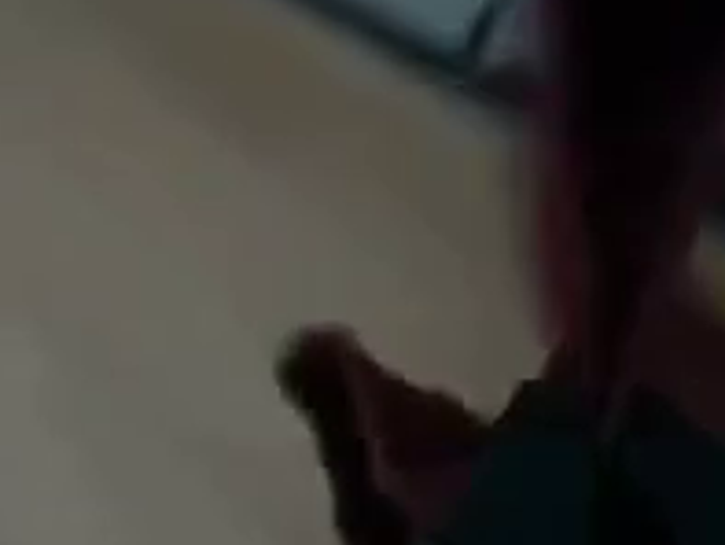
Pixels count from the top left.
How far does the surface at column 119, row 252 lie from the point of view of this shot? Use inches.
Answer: 15.3 in.
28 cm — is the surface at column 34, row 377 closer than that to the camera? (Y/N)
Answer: N.
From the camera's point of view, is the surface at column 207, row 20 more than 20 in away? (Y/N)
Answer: N.
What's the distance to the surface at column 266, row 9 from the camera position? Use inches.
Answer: 16.3 in.
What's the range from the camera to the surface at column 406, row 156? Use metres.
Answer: 0.389 m.
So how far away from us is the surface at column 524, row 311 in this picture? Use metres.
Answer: 0.367 m.
